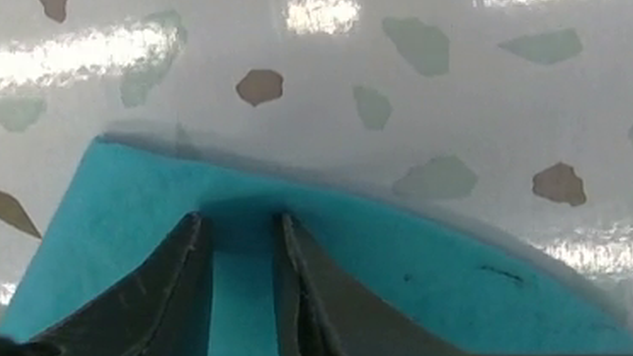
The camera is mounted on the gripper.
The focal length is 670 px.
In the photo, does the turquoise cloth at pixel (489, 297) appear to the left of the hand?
no
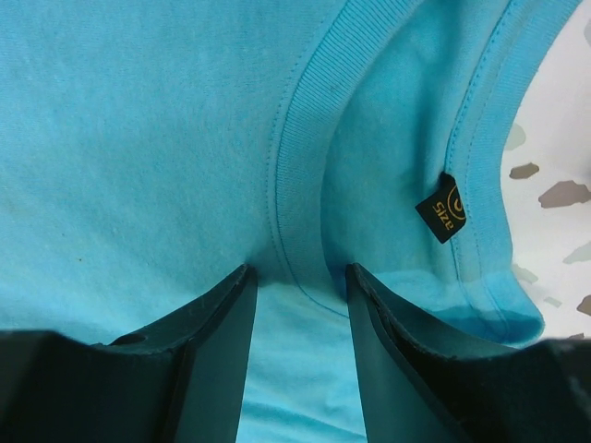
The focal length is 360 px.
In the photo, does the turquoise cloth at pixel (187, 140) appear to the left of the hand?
yes
